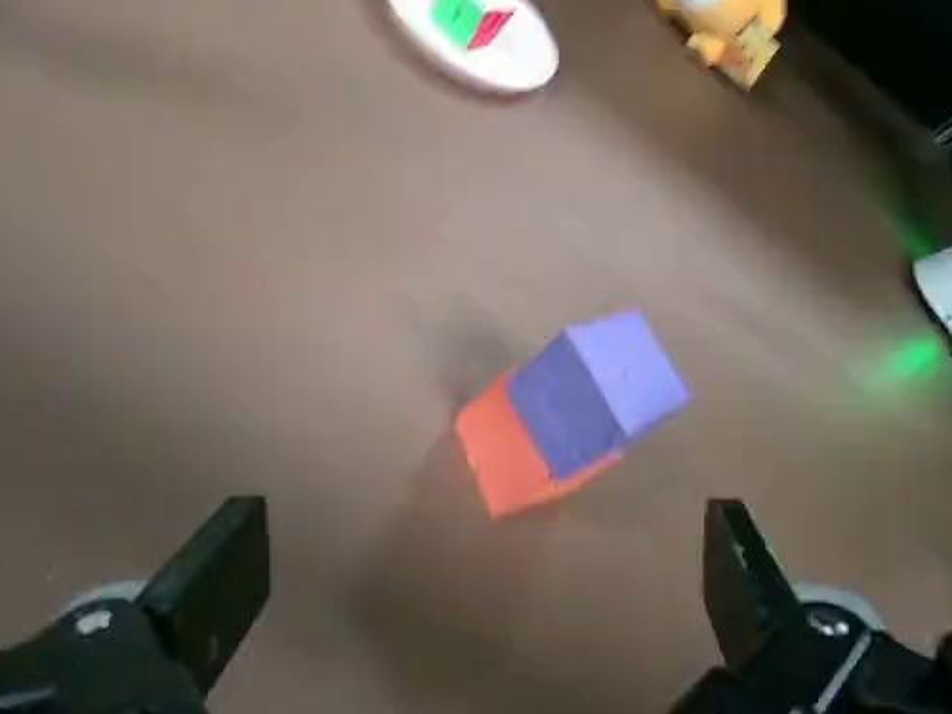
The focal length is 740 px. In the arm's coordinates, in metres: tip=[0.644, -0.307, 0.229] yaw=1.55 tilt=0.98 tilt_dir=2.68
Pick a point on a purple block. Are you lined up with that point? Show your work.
Purple block: pixel (601, 382)
Going straight down, the gripper lands at: (223, 703)
Offset right in the image ≈ 0.114 m
Offset up in the image ≈ 0.130 m
Image right, in the arm's axes = (cos(yaw), sin(yaw)) = (cos(1.55), sin(1.55)) = (0.021, 1.000)
Image up, in the arm's axes = (-sin(yaw), cos(yaw)) = (-1.000, 0.021)
Move = offset right × image right + offset up × image up = 0.114 × (0.021, 1.000) + 0.130 × (-1.000, 0.021) = (-0.128, 0.117) m
Target = tip + move = (0.644, -0.307) + (-0.128, 0.117) = (0.516, -0.190) m
Distance to move = √((-0.128)² + 0.117²) = 0.173 m
Lined up (within 0.02 m)? 0.173 ≥ 0.02, so no
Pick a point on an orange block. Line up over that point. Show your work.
Orange block: pixel (510, 468)
Going straight down, the gripper lands at: (223, 703)
Offset right in the image ≈ 0.115 m
Offset up in the image ≈ 0.123 m
Image right, in the arm's axes = (cos(yaw), sin(yaw)) = (cos(1.55), sin(1.55)) = (0.021, 1.000)
Image up, in the arm's axes = (-sin(yaw), cos(yaw)) = (-1.000, 0.021)
Move = offset right × image right + offset up × image up = 0.115 × (0.021, 1.000) + 0.123 × (-1.000, 0.021) = (-0.121, 0.118) m
Target = tip + move = (0.644, -0.307) + (-0.121, 0.118) = (0.523, -0.189) m
Distance to move = √((-0.121)² + 0.118²) = 0.169 m
Lined up to begin with (within 0.02 m)? 0.169 ≥ 0.02, so no
